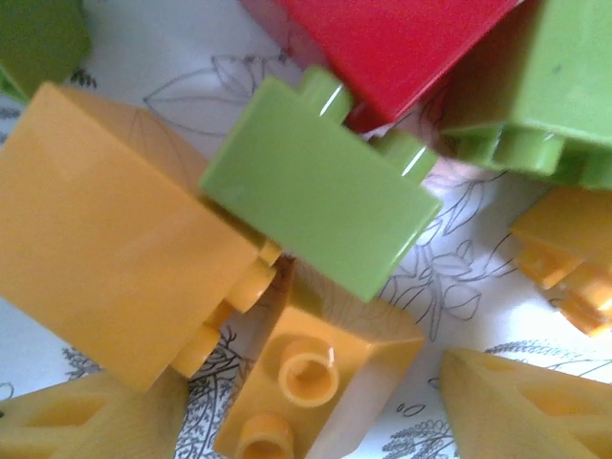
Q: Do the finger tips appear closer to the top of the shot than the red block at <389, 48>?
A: no
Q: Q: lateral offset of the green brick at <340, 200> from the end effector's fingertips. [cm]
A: right: 0.3
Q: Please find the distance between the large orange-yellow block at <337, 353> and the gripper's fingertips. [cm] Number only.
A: 3.0
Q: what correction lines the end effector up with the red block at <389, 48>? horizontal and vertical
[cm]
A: right: 0.9; up: 7.2
